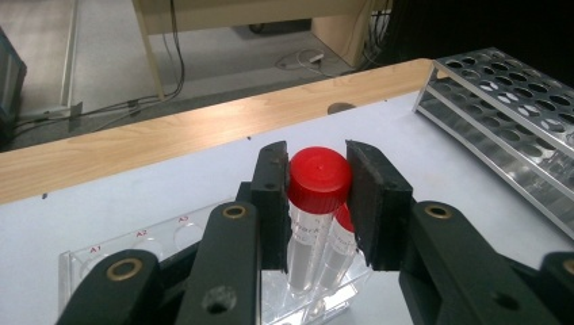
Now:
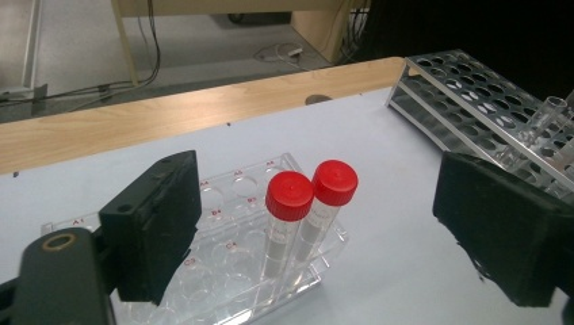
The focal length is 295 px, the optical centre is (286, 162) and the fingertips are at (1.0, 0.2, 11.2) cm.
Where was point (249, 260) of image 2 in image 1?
[271, 290]
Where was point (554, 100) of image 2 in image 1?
out of view
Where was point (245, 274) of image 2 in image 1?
[269, 303]
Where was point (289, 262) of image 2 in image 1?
[314, 285]
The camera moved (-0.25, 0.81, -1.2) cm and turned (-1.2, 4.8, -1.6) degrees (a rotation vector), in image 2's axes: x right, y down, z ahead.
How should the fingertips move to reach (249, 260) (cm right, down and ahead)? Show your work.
Match in image 1: (271, 290)
Lens distortion: small
Without the rotation = (271, 290) rotated by (1.2, -4.8, 1.6) degrees = (243, 283)
Parallax in y = 283 − 260 = 23 px
Pixels from centre = 283 − 162 = 121 px
Depth = (focal length × move down − pixels from centre × move ahead) ÷ parallax = (295 × 0.81 − 121 × (-1.2)) ÷ 23 = (238.95 − (-145.2)) ÷ 23 = 384.15 ÷ 23 = 16.7 cm
Right of the camera = (x − centre x) × depth ÷ focal length = (249 − 286) × 16.7 ÷ 295 = -2.1 cm
Down from the camera = (y − centre y) × depth ÷ focal length = (260 − 162) × 16.7 ÷ 295 = 5.5 cm
From the fingertips = (right, down, depth) − fingertips = (-2.1, 5.5, 16.7) − (1.0, 0.2, 11.2) = (-3.1, 5.3, 5.5) cm
Is that point where the fingertips would close? no
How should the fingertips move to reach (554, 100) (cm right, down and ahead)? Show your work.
Match in image 1: out of view, so can't triangulate
Depth by eye ≈ 25.3 cm
Right of the camera ≈ 23.2 cm
Down from the camera ≈ -5.4 cm
From the fingertips = (right, down, depth) − fingertips = (23.2, -5.4, 25.3) − (1.0, 0.2, 11.2) = (22.2, -5.6, 14.1) cm
Is that point where the fingertips would close? no
